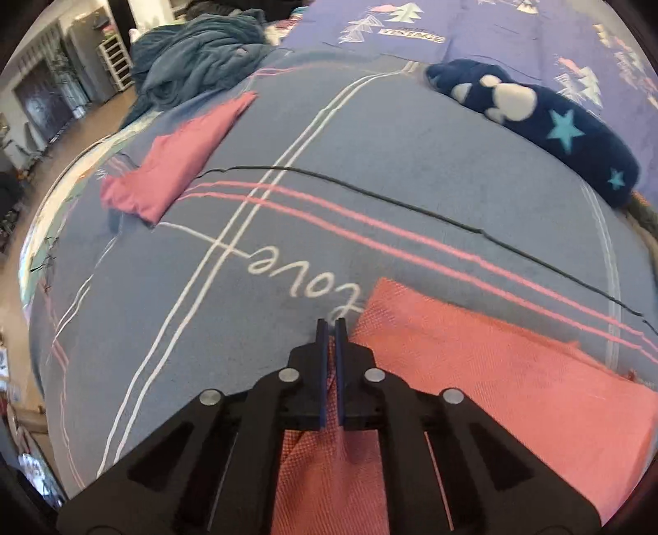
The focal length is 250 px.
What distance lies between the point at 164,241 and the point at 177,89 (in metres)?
0.57

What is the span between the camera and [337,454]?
0.273 ft

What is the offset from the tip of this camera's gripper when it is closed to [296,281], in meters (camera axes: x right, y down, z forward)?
(-0.019, -0.026, 0.006)

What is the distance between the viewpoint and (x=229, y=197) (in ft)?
0.59

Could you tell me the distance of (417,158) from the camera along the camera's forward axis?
0.17m

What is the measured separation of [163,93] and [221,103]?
0.26 meters

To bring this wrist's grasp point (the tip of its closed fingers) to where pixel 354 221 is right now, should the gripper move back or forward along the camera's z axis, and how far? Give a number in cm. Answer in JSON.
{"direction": "forward", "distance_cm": 2.0}

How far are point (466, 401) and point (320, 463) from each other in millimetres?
65

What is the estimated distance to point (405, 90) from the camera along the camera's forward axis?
0.25 m

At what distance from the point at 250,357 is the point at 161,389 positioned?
6.5cm

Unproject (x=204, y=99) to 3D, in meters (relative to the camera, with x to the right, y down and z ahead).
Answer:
(-0.306, -0.397, 0.473)

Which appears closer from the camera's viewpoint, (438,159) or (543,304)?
(543,304)

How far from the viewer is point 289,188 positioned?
167 mm

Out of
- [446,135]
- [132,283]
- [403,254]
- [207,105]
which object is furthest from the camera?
[207,105]

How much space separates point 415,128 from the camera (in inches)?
7.62

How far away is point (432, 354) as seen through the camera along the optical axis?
0.330 ft

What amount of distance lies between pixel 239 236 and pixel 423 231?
11.3 centimetres

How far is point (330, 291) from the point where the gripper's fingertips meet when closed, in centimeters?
2.1

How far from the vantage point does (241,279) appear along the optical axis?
13.8 centimetres

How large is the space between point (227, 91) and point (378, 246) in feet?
1.88

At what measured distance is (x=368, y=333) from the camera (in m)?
0.11

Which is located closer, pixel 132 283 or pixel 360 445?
pixel 360 445

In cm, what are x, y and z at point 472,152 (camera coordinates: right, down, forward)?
(12.3, -9.3, 17.7)

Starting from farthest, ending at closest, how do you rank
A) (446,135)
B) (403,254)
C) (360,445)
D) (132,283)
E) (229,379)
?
(446,135) → (132,283) → (403,254) → (229,379) → (360,445)

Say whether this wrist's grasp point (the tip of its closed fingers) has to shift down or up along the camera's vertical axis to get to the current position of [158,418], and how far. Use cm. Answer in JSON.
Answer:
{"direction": "down", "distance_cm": 5.6}

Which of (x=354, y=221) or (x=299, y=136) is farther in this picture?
(x=299, y=136)

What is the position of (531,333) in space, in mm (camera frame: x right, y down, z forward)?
(108, 39, 99)
